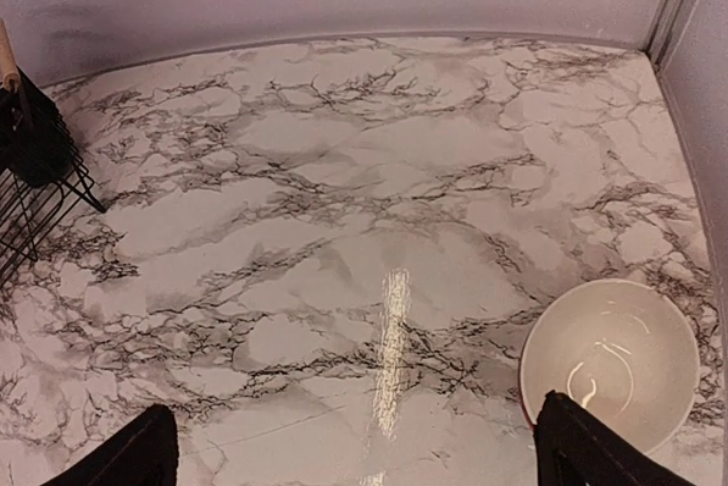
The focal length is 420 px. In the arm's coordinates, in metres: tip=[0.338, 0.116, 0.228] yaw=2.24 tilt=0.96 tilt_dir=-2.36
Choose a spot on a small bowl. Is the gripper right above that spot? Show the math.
Small bowl: pixel (612, 344)
Where the gripper would land: (398, 430)
Offset right in the picture ≈ 0.155 m
Offset up in the picture ≈ 0.040 m
Picture right, in the arm's axes = (cos(yaw), sin(yaw)) = (cos(2.24), sin(2.24)) = (-0.620, 0.784)
Picture up, in the arm's axes = (-sin(yaw), cos(yaw)) = (-0.784, -0.620)
Move = offset right × picture right + offset up × picture up = 0.155 × (-0.620, 0.784) + 0.040 × (-0.784, -0.620) = (-0.127, 0.097) m
New position = tip + move = (0.338, 0.116) + (-0.127, 0.097) = (0.211, 0.213) m
Distance to move = √((-0.127)² + 0.097²) = 0.160 m
Lined up (within 0.02 m)? 0.160 ≥ 0.02, so no
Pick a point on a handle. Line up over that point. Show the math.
Handle: pixel (11, 78)
Where the gripper would land: (398, 430)
Offset right in the picture ≈ -0.308 m
Offset up in the picture ≈ 0.246 m
Picture right, in the arm's axes = (cos(yaw), sin(yaw)) = (cos(2.24), sin(2.24)) = (-0.620, 0.784)
Picture up, in the arm's axes = (-sin(yaw), cos(yaw)) = (-0.784, -0.620)
Move = offset right × picture right + offset up × picture up = -0.308 × (-0.620, 0.784) + 0.246 × (-0.784, -0.620) = (-0.002, -0.394) m
New position = tip + move = (0.338, 0.116) + (-0.002, -0.394) = (0.336, -0.278) m
Distance to move = √((-0.002)² + (-0.394)²) = 0.394 m
Lined up before the move (within 0.02 m)? 0.394 ≥ 0.02, so no
